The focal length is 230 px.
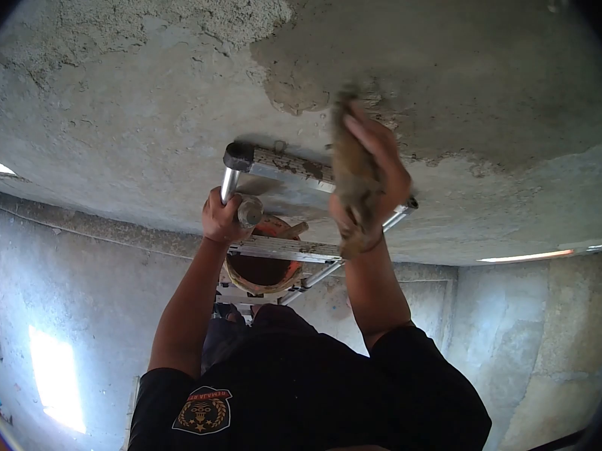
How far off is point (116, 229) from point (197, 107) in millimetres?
1860

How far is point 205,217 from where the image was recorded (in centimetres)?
44.8

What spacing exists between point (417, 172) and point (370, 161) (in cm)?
24.5

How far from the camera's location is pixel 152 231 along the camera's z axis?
1.604 meters

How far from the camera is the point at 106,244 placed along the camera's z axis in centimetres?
144.5

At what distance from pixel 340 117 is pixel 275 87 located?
92 mm

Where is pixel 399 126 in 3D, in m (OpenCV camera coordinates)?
(0.127, -0.127, 0.259)

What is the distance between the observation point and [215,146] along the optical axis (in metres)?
0.363

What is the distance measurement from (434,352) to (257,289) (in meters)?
0.500

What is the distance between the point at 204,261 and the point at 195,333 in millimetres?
152

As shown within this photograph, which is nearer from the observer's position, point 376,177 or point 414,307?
point 376,177

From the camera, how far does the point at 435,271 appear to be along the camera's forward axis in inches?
114.54

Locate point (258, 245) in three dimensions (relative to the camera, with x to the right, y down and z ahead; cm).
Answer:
(-11.2, 5.2, 60.8)

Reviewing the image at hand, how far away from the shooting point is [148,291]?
1632 millimetres

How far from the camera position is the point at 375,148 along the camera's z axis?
0.185m

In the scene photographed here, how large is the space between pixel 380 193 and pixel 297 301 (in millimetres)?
1997

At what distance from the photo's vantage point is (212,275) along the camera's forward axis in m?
0.434

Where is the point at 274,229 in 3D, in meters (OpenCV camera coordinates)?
(-0.098, 0.013, 0.855)

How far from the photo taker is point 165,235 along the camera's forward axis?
1.645 metres
